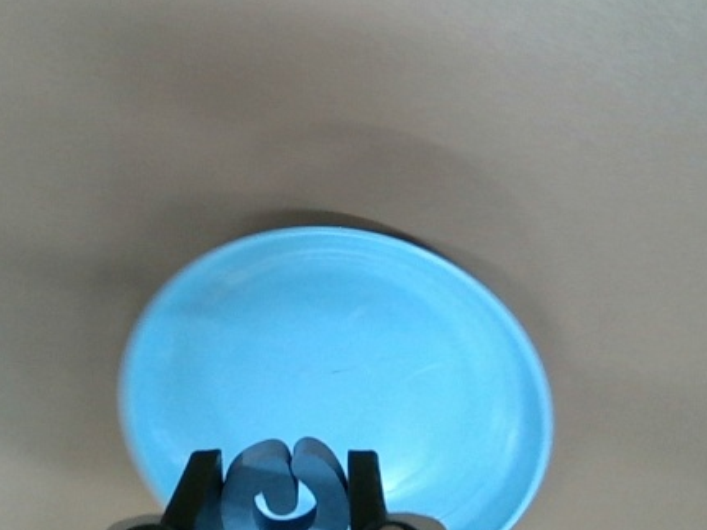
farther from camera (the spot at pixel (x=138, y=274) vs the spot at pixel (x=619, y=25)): the spot at pixel (x=138, y=274)
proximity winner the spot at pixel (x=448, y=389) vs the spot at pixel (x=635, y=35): the spot at pixel (x=635, y=35)
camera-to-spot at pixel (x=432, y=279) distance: 27.3 cm
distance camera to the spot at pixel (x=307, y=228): 26.0 cm
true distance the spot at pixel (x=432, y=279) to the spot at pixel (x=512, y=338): 4.1 cm
